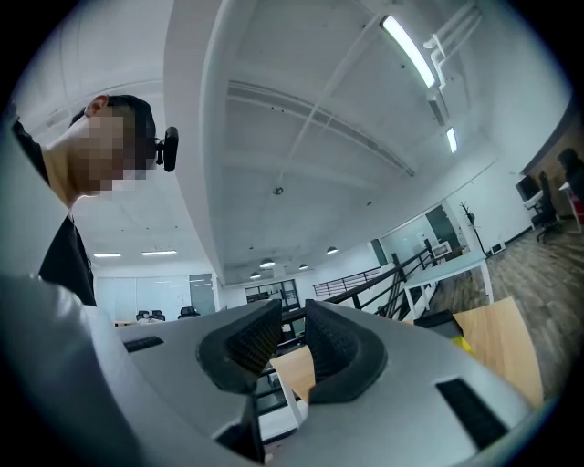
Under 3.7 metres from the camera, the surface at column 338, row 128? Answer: yes
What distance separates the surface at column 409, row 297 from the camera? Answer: 1.54 metres
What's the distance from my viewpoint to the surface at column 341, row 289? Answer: 6.79 metres
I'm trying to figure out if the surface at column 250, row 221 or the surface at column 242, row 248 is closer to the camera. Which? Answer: the surface at column 250, row 221
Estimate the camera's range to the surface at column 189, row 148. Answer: 0.76 metres
